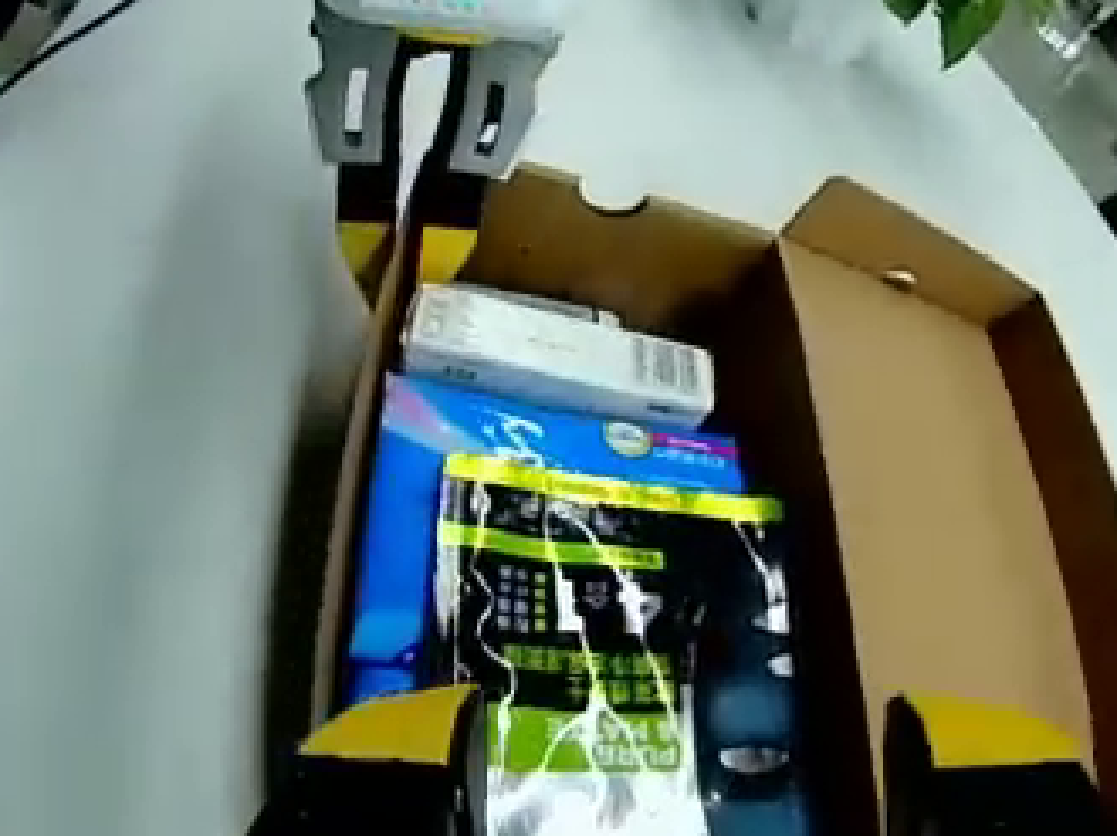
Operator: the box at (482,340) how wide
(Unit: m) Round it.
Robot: 0.03
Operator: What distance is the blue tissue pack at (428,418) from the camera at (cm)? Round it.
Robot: 23
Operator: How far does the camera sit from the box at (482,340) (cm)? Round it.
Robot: 25
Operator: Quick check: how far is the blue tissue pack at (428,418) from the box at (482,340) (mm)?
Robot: 35
